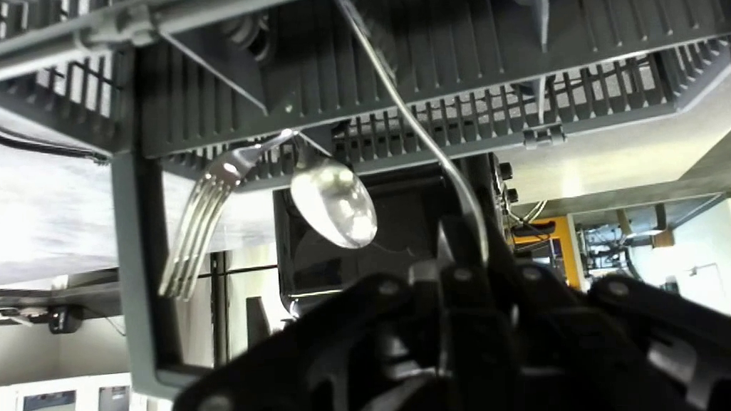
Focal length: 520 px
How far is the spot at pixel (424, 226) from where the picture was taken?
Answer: about 545 millimeters
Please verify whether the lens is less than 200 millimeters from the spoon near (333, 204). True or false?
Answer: false
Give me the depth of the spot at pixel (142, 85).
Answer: about 226 millimeters
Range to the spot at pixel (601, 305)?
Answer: about 118 millimeters
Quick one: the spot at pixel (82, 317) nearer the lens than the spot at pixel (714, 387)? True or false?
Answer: false
